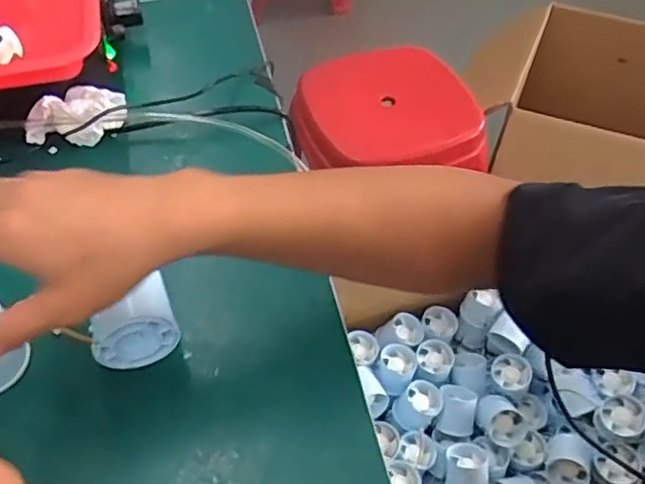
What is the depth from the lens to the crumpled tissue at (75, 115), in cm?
54.7
